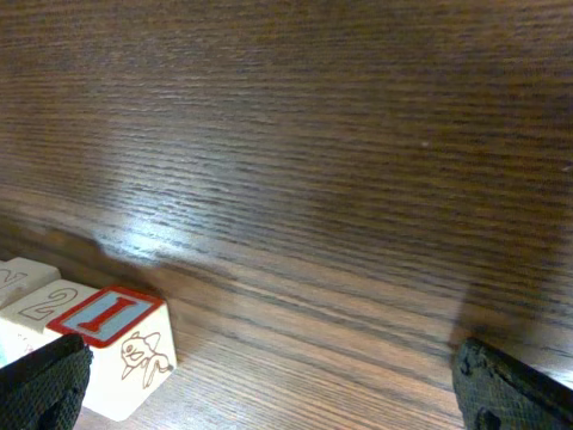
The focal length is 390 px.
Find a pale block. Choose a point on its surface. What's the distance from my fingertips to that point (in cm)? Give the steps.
Where the fingertips would meet: at (270, 356), depth ≈ 9.5 cm
Pale block: at (122, 323), depth ≈ 13.0 cm
Forward = object depth - fingertip depth = 13.0 - 9.5 = 3.5 cm
Right of the fingertips ≈ -5.0 cm
Down from the fingertips ≈ 0.2 cm
Total distance = √(forward² + right² + down²) = √(3.5² + (-5.0)² + 0.2²) = 6.1 cm
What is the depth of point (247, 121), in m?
0.104
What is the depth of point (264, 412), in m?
0.139
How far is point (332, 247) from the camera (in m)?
0.105
